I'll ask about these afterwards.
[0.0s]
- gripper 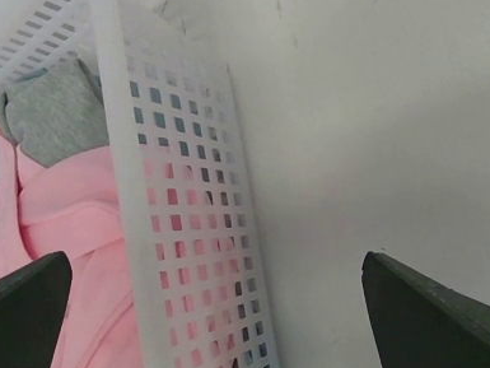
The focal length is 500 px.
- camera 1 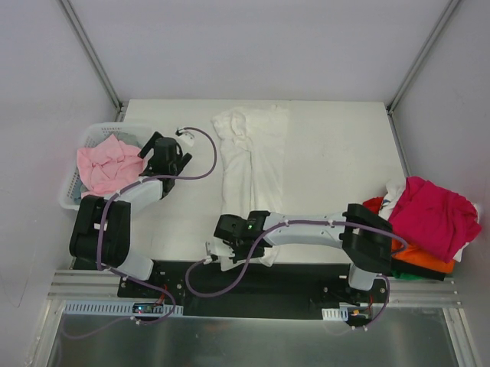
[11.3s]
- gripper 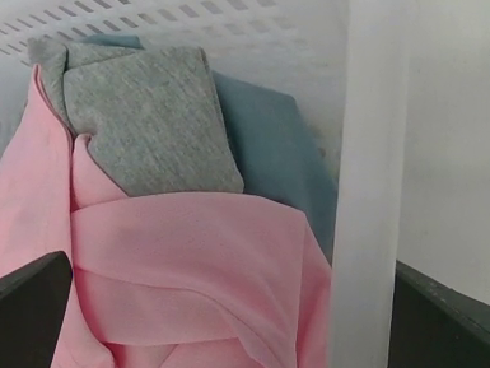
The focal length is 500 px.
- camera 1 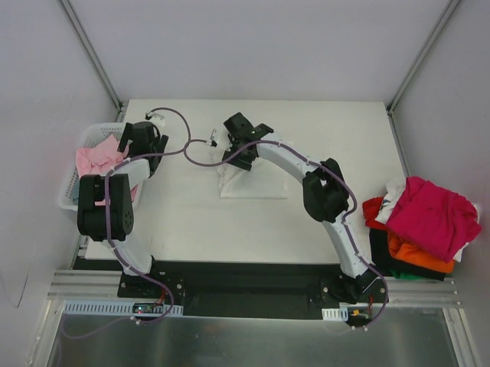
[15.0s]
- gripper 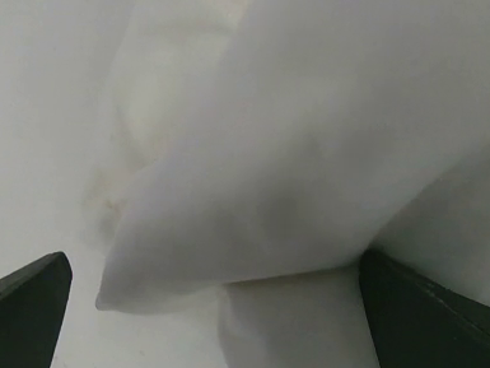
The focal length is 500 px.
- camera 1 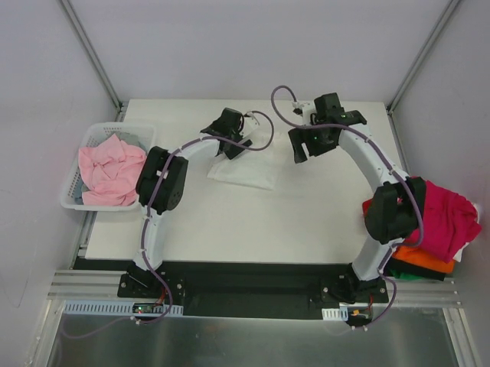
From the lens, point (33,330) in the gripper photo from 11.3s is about 120 mm away.
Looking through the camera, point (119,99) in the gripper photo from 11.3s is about 194 mm away.
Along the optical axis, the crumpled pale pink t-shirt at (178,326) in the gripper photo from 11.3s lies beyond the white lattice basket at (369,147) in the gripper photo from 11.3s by 54 mm.
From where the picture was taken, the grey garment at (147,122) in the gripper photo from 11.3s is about 185 mm away.
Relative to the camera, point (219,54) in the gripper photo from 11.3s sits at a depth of 189 mm.
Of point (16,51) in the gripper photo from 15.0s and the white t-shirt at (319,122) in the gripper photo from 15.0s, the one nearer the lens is the white t-shirt at (319,122) in the gripper photo from 15.0s.
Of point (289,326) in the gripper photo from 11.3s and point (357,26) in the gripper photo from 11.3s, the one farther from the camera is point (289,326) in the gripper photo from 11.3s.
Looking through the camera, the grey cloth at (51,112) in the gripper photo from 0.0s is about 262 mm away.
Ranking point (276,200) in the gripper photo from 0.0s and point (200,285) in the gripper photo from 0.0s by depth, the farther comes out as point (276,200) in the gripper photo from 0.0s.
